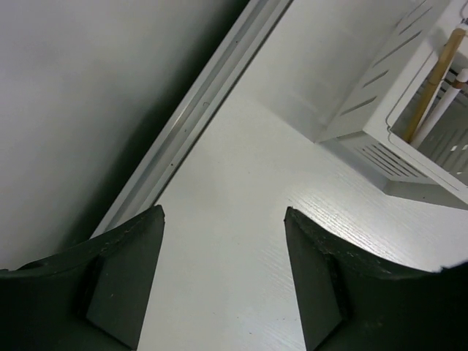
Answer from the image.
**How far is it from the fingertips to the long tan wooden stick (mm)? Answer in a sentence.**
I estimate 192 mm.

